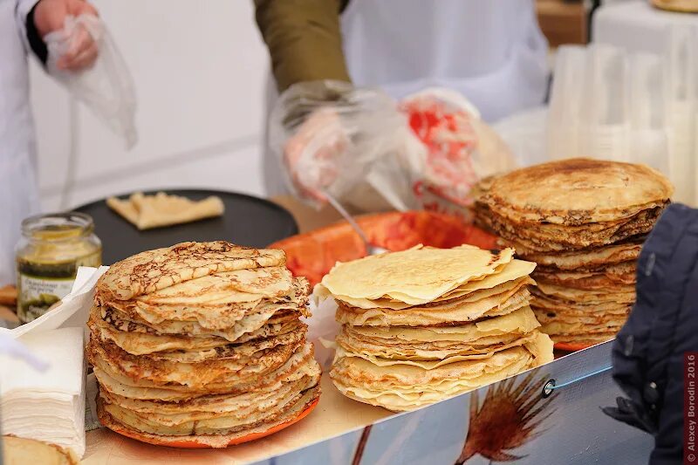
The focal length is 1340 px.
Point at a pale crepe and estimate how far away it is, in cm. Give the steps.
Pixel: (433, 380)
Edges: (338, 389), (551, 359)
Span in the image = √((551 − 338)² + (389 − 359)²) = 215 px
Real span ≈ 21.3 cm
Distance from the camera = focal length × real span / span in the image = 1340 × 21.3 / 215 = 132.8 cm
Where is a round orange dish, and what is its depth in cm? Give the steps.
Pixel: (379, 234)
Edges: (270, 246), (493, 235)
Span in the image = √((493 − 270)² + (246 − 235)²) = 223 px
Real span ≈ 27.9 cm
Distance from the camera = focal length × real span / span in the image = 1340 × 27.9 / 223 = 167.7 cm
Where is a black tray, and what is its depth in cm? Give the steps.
Pixel: (225, 228)
Edges: (96, 231), (293, 219)
Span in the image = √((293 − 96)² + (231 − 219)²) = 197 px
Real span ≈ 25.6 cm
Distance from the camera = focal length × real span / span in the image = 1340 × 25.6 / 197 = 174.1 cm
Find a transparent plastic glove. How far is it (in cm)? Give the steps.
Pixel: (331, 137)
Edges: (279, 163), (396, 107)
Span in the image = √((396 − 279)² + (163 − 107)²) = 130 px
Real span ≈ 16.9 cm
Distance from the camera = focal length × real span / span in the image = 1340 × 16.9 / 130 = 174.2 cm
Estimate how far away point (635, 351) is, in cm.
117.7
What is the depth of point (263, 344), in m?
1.27
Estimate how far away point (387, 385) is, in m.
1.33
